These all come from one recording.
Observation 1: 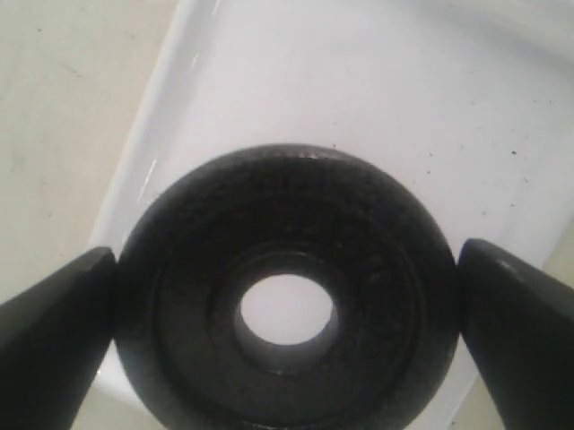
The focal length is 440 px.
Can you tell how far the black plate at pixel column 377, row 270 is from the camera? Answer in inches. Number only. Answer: 4
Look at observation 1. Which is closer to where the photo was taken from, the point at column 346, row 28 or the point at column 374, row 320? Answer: point at column 374, row 320
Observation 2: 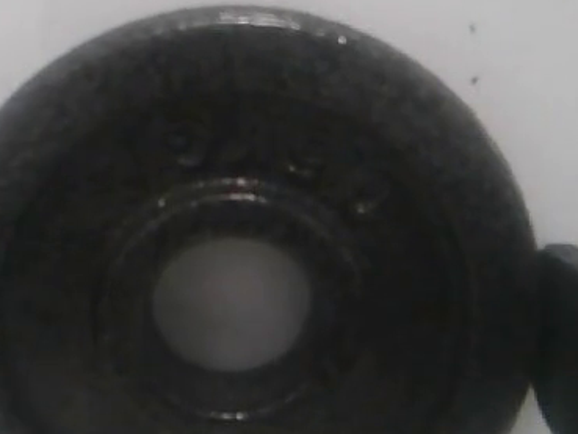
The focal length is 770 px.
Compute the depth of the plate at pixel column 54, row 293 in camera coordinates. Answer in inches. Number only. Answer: 5
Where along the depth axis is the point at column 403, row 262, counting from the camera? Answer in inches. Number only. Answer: 5
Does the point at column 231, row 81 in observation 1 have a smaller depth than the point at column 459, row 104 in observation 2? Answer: no
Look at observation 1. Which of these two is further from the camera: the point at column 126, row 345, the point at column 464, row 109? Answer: point at column 464, row 109
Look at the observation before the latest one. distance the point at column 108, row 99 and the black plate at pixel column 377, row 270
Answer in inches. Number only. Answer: 7
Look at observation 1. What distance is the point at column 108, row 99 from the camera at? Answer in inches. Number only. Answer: 9
